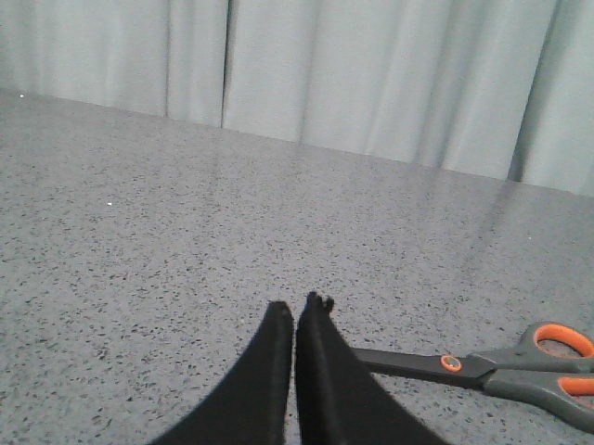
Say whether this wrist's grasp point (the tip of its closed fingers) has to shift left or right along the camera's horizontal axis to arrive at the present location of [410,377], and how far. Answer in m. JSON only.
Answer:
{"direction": "right", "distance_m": 0.059}

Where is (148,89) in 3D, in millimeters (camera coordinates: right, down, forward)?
(-185, -142, 569)

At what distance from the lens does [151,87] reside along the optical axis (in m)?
0.57

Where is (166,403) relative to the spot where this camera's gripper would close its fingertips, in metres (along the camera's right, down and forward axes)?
(-0.055, 0.051, 0.079)

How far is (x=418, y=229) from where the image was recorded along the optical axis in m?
0.41

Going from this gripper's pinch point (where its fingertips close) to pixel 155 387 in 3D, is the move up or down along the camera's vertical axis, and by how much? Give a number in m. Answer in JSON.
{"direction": "down", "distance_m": 0.047}

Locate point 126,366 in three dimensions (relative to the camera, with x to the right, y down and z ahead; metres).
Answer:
(-0.077, 0.074, 0.209)

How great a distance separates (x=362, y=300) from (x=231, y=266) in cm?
8.8

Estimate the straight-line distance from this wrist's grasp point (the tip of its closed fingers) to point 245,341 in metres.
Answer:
0.13

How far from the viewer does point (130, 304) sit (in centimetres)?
24.8

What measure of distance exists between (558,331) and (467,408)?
105mm

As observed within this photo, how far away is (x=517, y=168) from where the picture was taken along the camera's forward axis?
641mm

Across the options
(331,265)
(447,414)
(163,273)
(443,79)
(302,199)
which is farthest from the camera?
(443,79)

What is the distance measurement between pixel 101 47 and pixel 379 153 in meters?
0.36

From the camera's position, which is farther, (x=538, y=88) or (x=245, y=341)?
(x=538, y=88)

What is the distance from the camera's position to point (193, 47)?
1.793ft

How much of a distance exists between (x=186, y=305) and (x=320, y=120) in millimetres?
396

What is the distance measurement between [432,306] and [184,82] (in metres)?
0.41

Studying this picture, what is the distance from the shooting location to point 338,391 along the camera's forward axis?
75mm

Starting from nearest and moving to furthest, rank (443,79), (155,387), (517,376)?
(155,387) → (517,376) → (443,79)

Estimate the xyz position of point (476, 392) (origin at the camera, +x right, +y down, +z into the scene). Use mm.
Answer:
(93, 98, 240)

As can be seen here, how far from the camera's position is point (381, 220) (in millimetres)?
419

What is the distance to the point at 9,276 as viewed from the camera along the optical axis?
0.822 ft

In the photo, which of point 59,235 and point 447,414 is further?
point 59,235

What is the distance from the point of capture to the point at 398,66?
1.821ft

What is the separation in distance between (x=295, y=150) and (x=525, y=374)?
0.38m

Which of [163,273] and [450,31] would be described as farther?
[450,31]
